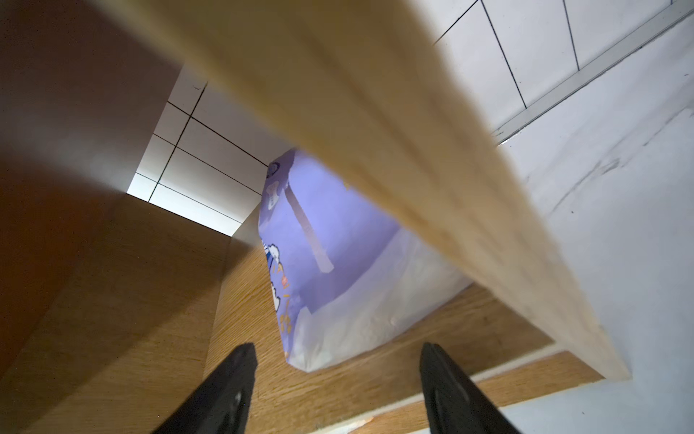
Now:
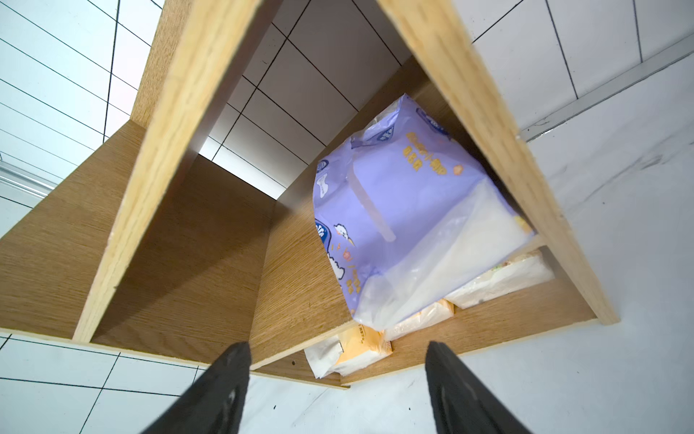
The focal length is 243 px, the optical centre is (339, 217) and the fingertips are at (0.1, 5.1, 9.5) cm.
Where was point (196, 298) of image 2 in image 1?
[113, 392]
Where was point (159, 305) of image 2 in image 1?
[51, 417]
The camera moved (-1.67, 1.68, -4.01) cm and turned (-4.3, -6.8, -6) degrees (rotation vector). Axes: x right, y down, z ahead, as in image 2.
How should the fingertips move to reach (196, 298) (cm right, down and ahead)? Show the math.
Match in image 1: (113, 392)
Lens distortion: small
Corrected for the turn = (113, 392) rotated by (4.3, 6.8, 6) degrees = (156, 332)
Shift in x = 156 - 196 = -40 px
Pixels from centre = 156 - 339 = -183 px
Depth = (focal length × move right - pixels from centre × move ahead) / shift = (243 × (-1.67) - (-183) × (-4.01)) / (-40) = (-405.81 - 733.83) / (-40) = -1139.64 / (-40) = 28.5 cm
Right of the camera ≈ -16.7 cm
Down from the camera ≈ 8.9 cm
Offset = (right, down, depth) - fingertips = (-16.7, 8.9, 28.5) - (0.1, 5.1, 9.5) = (-16.8, 3.8, 19.0) cm
Would the fingertips close on that exact spot? no
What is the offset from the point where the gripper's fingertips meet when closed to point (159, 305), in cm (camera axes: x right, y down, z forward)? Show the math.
Match in image 1: (51, 417)
Lens distortion: small
Corrected for the turn = (51, 417) rotated by (4.3, 6.8, 6) degrees = (109, 343)
Shift in x = 109 - 159 = -50 px
Pixels from centre = 109 - 339 = -230 px
Depth = (focal length × move right - pixels from centre × move ahead) / shift = (243 × (-1.67) - (-230) × (-4.01)) / (-50) = (-405.81 - 922.3) / (-50) = -1328.11 / (-50) = 26.6 cm
Right of the camera ≈ -19.7 cm
Down from the camera ≈ 9.0 cm
Offset = (right, down, depth) - fingertips = (-19.7, 9.0, 26.6) - (0.1, 5.1, 9.5) = (-19.8, 3.9, 17.1) cm
Would the fingertips close on that exact spot? no
